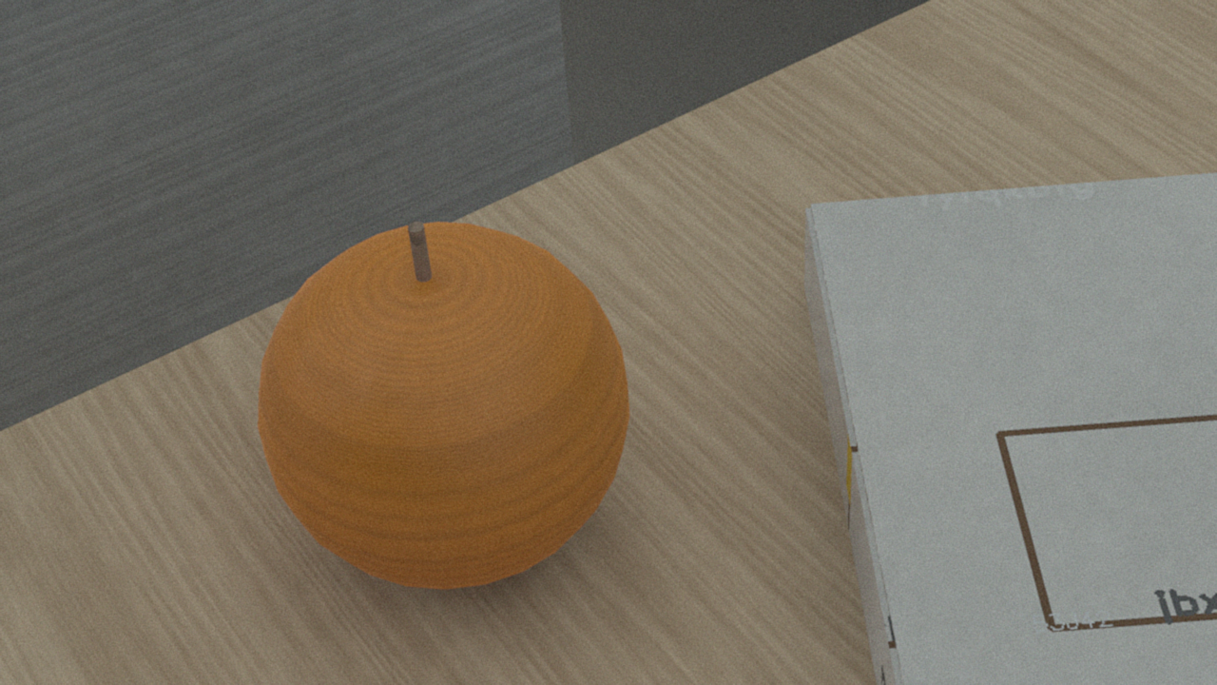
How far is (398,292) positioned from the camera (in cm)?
30.7

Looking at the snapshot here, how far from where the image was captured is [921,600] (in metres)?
0.301

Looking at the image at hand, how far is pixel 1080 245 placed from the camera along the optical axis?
14.09 inches

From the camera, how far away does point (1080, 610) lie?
0.298m

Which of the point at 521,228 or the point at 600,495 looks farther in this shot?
the point at 521,228

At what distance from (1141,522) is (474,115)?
51.3cm

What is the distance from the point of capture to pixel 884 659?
303 mm

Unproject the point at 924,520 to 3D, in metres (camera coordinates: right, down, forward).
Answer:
(0.050, 0.028, 0.313)

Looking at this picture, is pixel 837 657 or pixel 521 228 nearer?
pixel 837 657

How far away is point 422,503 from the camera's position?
0.988ft

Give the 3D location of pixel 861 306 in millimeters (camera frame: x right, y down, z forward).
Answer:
(45, -6, 350)

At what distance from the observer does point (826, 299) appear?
353mm

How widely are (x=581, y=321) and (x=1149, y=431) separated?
0.095 metres

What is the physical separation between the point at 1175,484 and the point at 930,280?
0.061 meters

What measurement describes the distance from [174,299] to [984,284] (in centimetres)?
46.5

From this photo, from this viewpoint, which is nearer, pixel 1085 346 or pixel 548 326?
pixel 548 326

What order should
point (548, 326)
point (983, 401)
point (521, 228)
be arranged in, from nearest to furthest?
1. point (548, 326)
2. point (983, 401)
3. point (521, 228)

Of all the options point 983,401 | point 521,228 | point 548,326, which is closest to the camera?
point 548,326

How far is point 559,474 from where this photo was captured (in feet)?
1.007

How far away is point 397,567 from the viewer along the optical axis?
312mm

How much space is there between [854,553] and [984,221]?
0.071 m

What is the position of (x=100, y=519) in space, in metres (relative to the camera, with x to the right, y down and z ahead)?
(-0.090, 0.031, 0.352)

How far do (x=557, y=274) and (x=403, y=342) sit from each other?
0.031 meters
